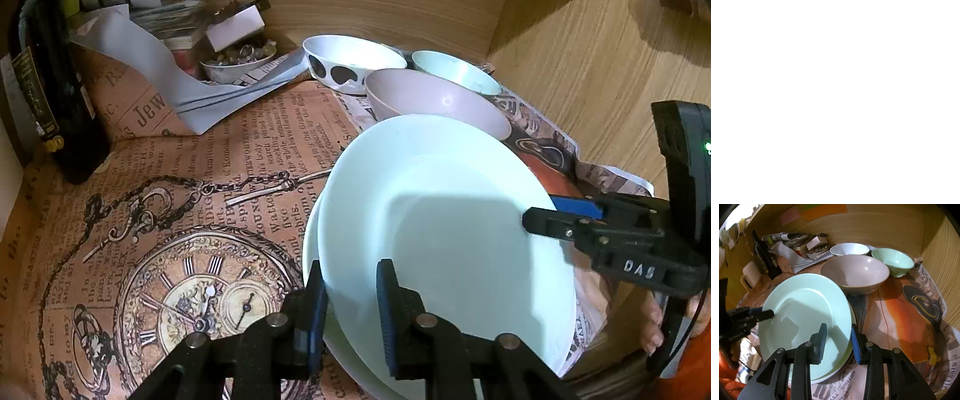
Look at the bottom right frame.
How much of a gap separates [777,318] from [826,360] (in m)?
0.127

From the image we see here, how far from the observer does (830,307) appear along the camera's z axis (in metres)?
0.143

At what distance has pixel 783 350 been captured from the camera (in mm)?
64

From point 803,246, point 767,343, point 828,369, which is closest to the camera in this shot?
point 828,369

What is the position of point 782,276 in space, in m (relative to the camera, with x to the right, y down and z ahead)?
(-0.237, -0.115, 0.337)

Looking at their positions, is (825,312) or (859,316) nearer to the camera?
(825,312)

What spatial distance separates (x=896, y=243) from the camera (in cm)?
26.0

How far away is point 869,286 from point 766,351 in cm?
21.9

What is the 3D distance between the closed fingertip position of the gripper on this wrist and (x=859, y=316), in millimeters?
59

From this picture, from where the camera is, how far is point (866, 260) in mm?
231

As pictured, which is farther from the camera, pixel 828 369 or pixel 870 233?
pixel 870 233

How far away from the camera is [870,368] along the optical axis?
50 mm

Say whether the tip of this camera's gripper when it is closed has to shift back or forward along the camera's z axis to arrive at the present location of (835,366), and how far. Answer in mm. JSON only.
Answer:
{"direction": "back", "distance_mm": 29}

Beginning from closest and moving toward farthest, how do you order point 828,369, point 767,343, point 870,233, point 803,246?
1. point 828,369
2. point 767,343
3. point 870,233
4. point 803,246

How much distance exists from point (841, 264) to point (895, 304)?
178 mm

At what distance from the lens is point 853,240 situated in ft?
1.085

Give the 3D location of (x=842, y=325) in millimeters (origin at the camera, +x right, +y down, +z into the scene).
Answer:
(7, 28, 120)

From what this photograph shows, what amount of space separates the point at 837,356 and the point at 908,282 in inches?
10.66

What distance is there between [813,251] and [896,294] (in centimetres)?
35.3

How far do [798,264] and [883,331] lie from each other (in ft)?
1.285

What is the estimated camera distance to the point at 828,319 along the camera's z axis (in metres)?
0.140

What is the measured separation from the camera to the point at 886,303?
0.178m

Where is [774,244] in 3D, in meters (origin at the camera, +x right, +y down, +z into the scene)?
(-0.295, -0.277, 0.293)

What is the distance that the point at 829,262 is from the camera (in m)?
0.231

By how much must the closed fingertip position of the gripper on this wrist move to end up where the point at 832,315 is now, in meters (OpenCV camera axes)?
(-0.007, -0.019, 0.009)

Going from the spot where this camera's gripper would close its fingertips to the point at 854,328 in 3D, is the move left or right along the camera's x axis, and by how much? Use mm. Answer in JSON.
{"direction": "right", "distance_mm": 20}

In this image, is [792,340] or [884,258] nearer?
[792,340]
